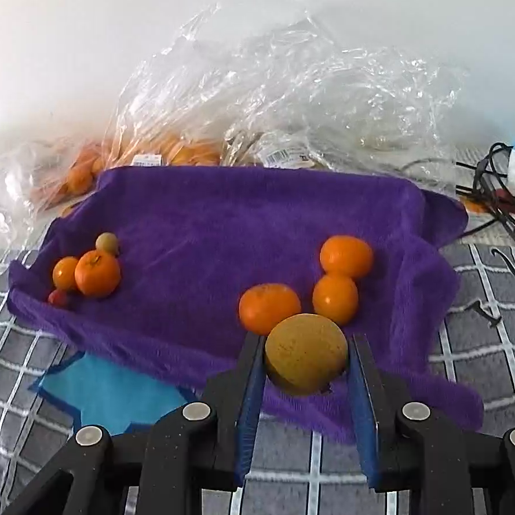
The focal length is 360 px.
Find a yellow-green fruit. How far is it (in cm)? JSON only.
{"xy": [306, 349], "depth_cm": 10.6}
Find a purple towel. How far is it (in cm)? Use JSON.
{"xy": [200, 233], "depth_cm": 32.6}
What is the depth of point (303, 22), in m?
0.36
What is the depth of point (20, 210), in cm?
34.4
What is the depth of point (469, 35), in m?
0.35
